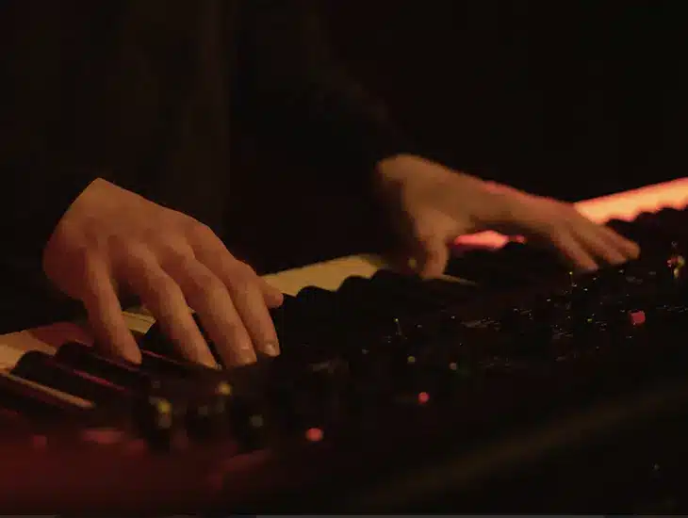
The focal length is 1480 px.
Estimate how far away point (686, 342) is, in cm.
93.3
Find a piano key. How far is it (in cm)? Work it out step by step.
Pixel: (70, 380)
Edge pixels: (18, 363), (130, 400)
Size in pixels = √((130 - 18)² + (400 - 363)²) = 118 px
Physical size ≈ 7.7 cm
Distance from the camera = focal length · physical size / size in pixels = 1480 · 7.7 / 118 = 96.6 cm
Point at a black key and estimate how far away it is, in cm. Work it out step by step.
Pixel: (421, 291)
Edge pixels: (370, 283), (473, 296)
Size in pixels = √((473 - 370)² + (296 - 283)²) = 104 px
Physical size ≈ 8.3 cm
Distance from the camera = focal length · physical size / size in pixels = 1480 · 8.3 / 104 = 118.1 cm
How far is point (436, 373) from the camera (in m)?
0.889
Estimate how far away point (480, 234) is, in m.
1.513
